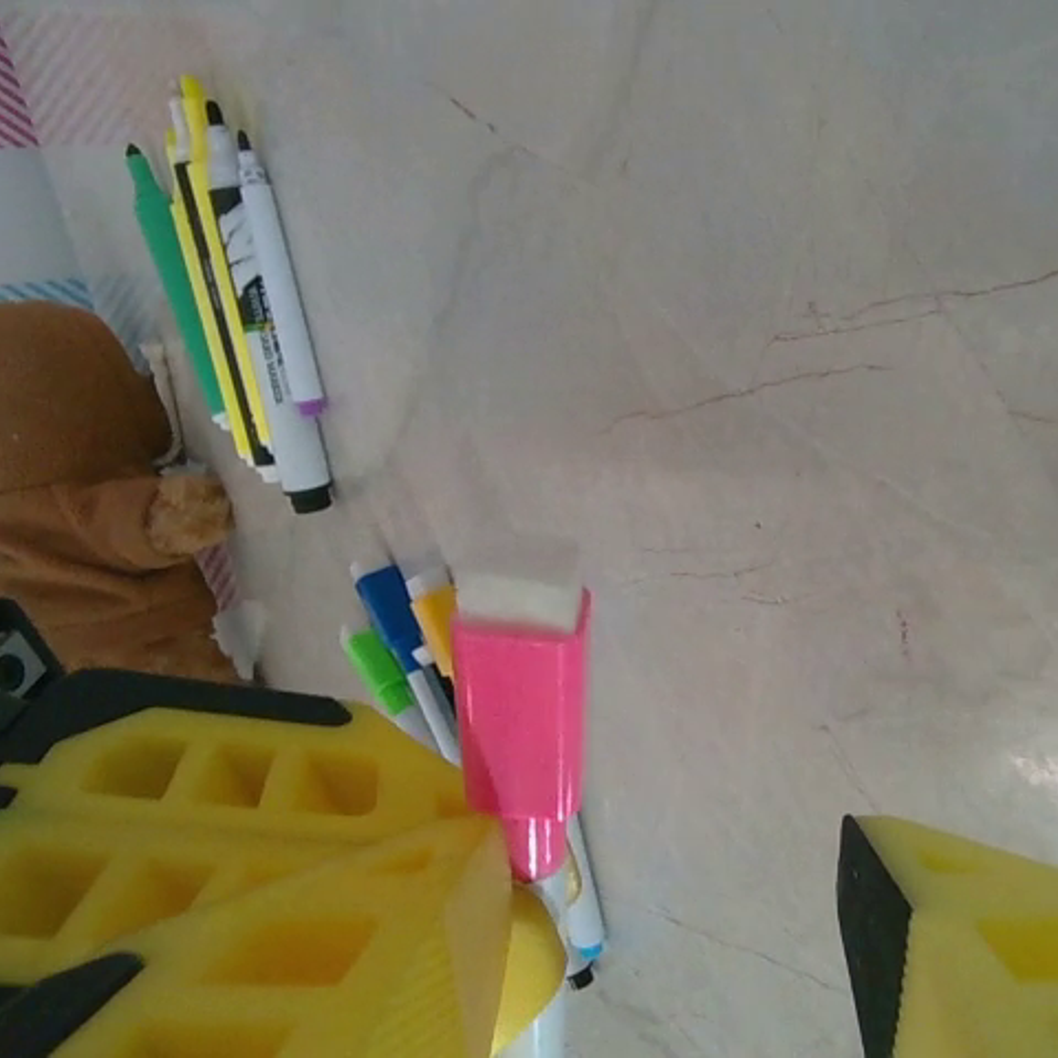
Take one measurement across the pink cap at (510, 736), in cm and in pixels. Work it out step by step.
True span ≈ 1.3 cm
Edge pixels: (461, 736), (583, 736)
Span in pixels = 583 - 461 = 122 px
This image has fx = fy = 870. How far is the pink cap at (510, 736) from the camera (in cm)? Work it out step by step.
Distance = focal length * true span / span in pixels = 870 * 1.3 / 122 = 9.3 cm
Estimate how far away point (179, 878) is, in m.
0.10
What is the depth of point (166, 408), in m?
0.46
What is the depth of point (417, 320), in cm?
22.3
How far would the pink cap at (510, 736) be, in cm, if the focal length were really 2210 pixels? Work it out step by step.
Distance = focal length * true span / span in pixels = 2210 * 1.3 / 122 = 23.5 cm
